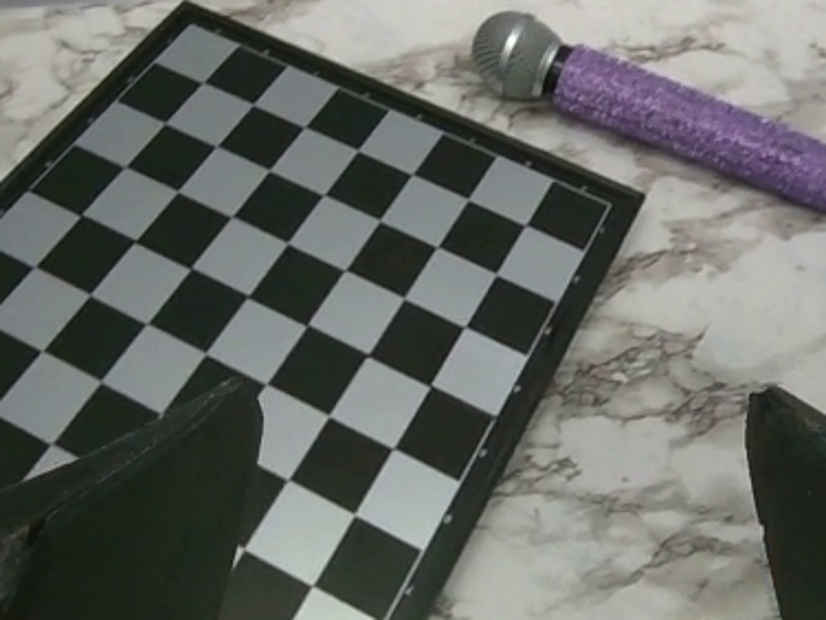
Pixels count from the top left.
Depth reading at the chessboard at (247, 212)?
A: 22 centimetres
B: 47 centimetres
B: 47 centimetres

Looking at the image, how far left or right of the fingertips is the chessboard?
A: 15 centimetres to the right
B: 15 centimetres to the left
B: 15 centimetres to the left

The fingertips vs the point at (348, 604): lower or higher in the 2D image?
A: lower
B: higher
B: higher

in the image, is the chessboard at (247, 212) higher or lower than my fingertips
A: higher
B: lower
A: higher

